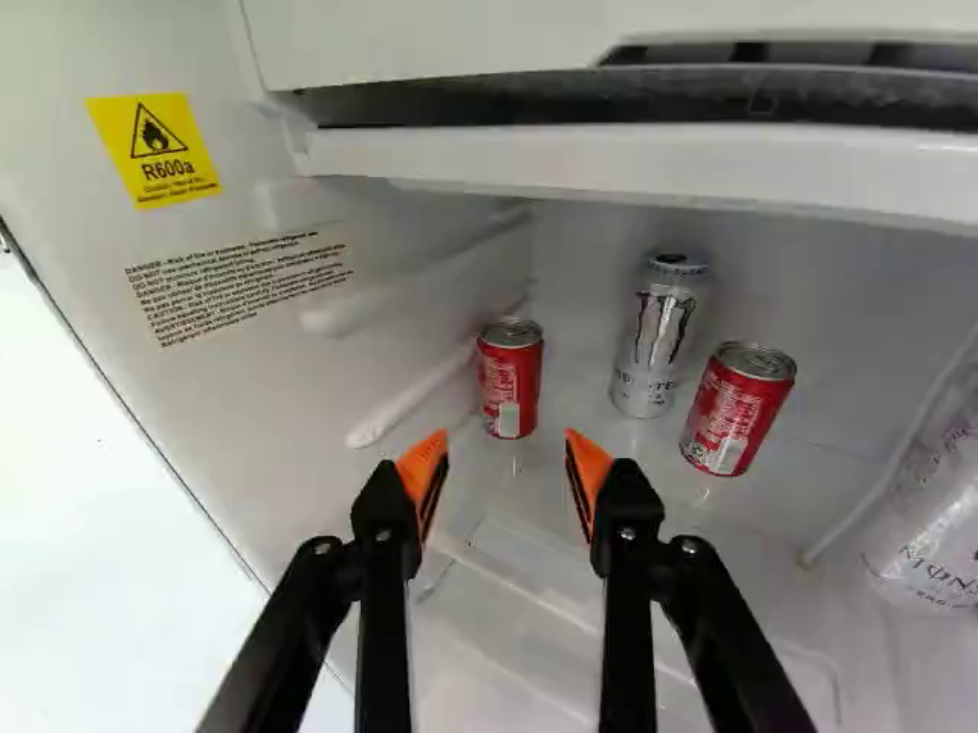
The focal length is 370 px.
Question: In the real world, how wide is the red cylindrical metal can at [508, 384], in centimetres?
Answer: 5.2 cm

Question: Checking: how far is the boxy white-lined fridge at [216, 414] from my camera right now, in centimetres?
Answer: 16.0 cm

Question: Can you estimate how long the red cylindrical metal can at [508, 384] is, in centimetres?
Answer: 11.0 cm

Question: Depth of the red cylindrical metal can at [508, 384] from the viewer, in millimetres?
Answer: 306 mm

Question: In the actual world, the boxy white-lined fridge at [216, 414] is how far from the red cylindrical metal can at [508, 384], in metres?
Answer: 0.196 m

